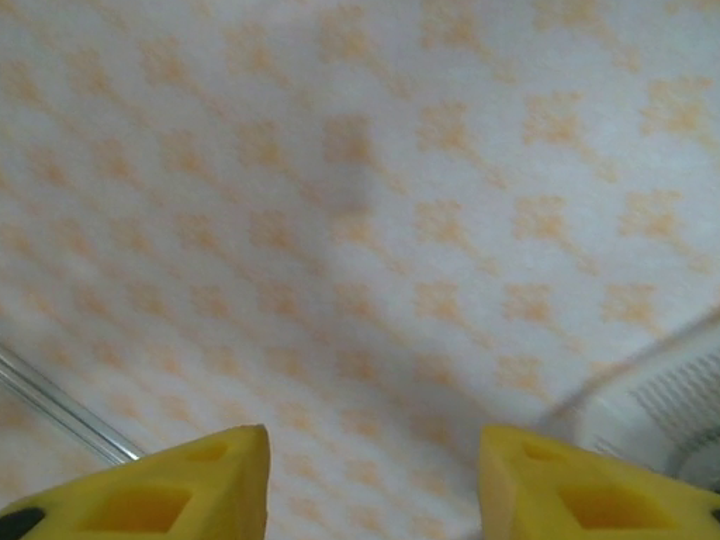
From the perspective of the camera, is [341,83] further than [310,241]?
No

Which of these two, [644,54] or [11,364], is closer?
[644,54]

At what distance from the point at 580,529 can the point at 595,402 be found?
0.545 meters

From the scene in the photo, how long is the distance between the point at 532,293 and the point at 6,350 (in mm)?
775

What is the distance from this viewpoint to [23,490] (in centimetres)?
78.0

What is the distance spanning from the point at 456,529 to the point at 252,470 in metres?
0.769

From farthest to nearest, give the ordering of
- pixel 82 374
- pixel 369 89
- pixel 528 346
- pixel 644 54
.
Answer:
pixel 82 374 > pixel 528 346 > pixel 369 89 > pixel 644 54

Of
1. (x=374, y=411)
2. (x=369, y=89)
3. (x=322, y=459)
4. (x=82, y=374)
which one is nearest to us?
(x=369, y=89)

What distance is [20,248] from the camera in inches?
28.66

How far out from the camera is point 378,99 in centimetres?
49.2

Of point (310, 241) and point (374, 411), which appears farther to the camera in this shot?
point (374, 411)

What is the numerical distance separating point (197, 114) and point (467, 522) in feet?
2.030

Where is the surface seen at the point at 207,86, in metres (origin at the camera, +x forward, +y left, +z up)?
(0.534, 0.150, 0.180)

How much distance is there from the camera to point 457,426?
0.669 metres

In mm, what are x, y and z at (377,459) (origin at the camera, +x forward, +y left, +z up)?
(740, -24, -250)

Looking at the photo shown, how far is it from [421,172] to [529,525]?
18.42 inches

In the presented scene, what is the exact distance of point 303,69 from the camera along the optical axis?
49.8cm

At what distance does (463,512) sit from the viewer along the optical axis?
0.744 m

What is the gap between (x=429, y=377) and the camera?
0.643 m

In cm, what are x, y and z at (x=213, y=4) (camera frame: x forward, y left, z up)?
(49.0, 13.4, 24.1)

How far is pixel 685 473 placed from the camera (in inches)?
20.78

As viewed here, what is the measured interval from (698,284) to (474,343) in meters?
0.223

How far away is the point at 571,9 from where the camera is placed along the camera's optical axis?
1.347 ft
